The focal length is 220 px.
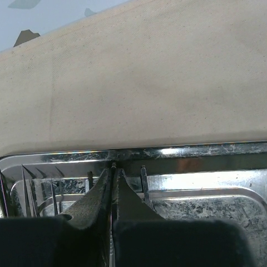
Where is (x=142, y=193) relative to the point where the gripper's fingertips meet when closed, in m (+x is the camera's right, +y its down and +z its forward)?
(0.019, 0.016, 0.005)

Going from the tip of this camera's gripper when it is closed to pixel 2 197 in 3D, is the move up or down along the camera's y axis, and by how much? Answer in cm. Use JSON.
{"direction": "down", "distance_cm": 2.0}

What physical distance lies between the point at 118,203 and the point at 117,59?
0.093 meters

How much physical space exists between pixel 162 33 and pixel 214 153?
0.085m

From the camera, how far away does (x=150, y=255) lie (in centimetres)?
3.0

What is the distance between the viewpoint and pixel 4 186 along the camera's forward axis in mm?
150

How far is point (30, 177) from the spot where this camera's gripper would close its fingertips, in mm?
60

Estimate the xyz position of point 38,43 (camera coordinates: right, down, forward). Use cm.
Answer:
(-6.3, -6.0, 14.1)

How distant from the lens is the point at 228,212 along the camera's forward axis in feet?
0.503

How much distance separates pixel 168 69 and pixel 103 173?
0.254 feet

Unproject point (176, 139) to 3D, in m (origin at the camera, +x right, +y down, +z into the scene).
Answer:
(0.028, 0.004, 0.146)

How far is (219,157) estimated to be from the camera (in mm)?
147

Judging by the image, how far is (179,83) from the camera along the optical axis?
141 millimetres

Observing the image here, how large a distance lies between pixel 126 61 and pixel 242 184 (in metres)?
0.114

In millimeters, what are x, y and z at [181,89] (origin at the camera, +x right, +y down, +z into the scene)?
(31, -29, 142)

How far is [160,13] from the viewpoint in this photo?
0.136 meters

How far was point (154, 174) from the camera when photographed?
0.493ft

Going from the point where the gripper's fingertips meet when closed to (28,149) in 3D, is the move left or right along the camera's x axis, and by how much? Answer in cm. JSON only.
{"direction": "left", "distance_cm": 6.2}

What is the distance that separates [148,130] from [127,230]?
0.115m

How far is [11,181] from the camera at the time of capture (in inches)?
5.90

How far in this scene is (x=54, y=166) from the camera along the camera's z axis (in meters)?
0.148

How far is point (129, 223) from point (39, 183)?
0.137 metres
